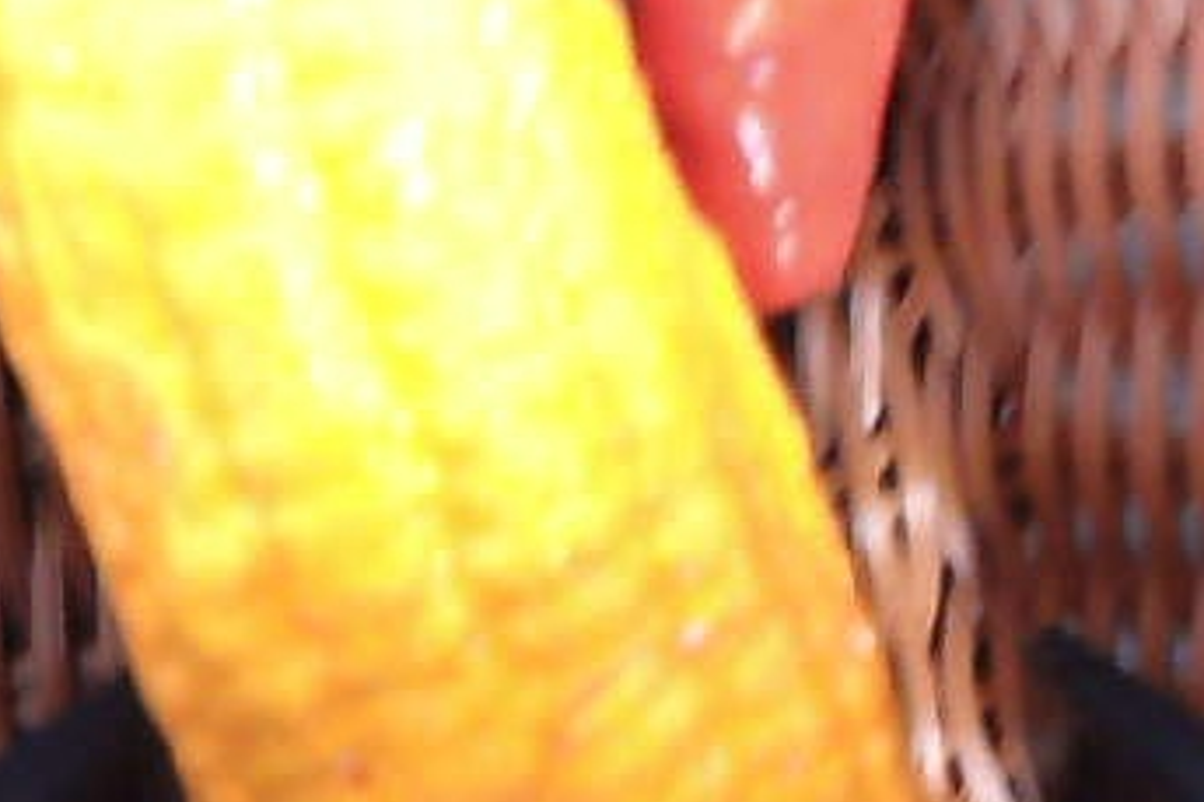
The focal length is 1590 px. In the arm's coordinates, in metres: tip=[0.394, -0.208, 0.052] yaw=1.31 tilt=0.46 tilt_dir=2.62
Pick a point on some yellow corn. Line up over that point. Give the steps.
Yellow corn: at (376, 323)
Spot straight below the gripper: (630, 682)
Offset right in the image ≈ -0.019 m
Offset up in the image ≈ 0.025 m
Image right, in the arm's axes = (cos(yaw), sin(yaw)) = (cos(1.31), sin(1.31)) = (0.258, 0.966)
Image up, in the arm's axes = (-sin(yaw), cos(yaw)) = (-0.966, 0.258)
Move = offset right · image right + offset up · image up = -0.019 · (0.258, 0.966) + 0.025 · (-0.966, 0.258) = (-0.029, -0.012) m
Target = tip + move = (0.394, -0.208) + (-0.029, -0.012) = (0.365, -0.220) m
Length of the move = √((-0.029)² + (-0.012)²) = 0.031 m
Lined up to begin with (within 0.02 m)? 0.031 ≥ 0.02, so no
